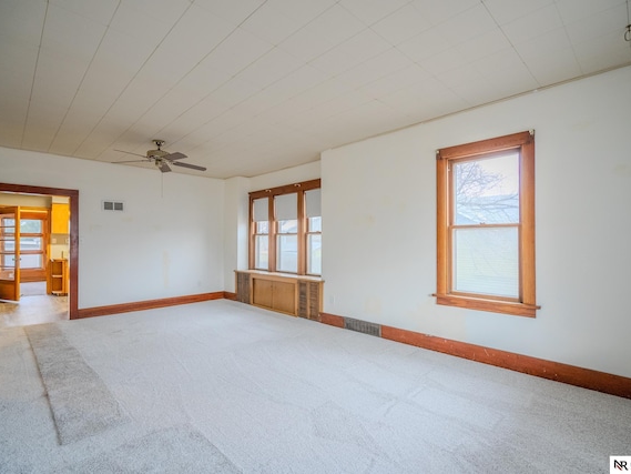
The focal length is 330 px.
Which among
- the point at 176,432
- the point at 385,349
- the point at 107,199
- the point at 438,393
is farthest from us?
the point at 107,199

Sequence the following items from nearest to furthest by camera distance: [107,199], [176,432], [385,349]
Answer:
1. [176,432]
2. [385,349]
3. [107,199]

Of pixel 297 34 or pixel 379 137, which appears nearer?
pixel 297 34

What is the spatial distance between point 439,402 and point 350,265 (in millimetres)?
2595

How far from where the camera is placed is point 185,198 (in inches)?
292

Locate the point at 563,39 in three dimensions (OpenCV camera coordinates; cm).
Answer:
(192, -153, 251)

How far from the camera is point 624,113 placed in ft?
9.43

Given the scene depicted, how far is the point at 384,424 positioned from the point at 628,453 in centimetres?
156

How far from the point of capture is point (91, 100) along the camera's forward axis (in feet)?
12.0

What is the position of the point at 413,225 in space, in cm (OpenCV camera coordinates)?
(130, -15, 435)

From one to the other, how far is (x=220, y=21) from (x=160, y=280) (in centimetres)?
582

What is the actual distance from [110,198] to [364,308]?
5178 mm

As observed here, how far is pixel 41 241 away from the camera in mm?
10895

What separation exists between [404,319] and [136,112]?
422 cm

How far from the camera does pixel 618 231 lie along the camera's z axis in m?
2.90

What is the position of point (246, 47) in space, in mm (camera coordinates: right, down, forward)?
(-546, -1518, 2670)

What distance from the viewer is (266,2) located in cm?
218

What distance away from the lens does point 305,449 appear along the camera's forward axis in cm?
219

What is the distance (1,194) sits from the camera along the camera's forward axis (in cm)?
855

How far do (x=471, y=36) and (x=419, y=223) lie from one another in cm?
225

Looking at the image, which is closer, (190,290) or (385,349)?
(385,349)

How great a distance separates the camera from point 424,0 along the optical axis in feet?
7.03

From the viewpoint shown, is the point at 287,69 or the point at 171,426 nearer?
the point at 171,426
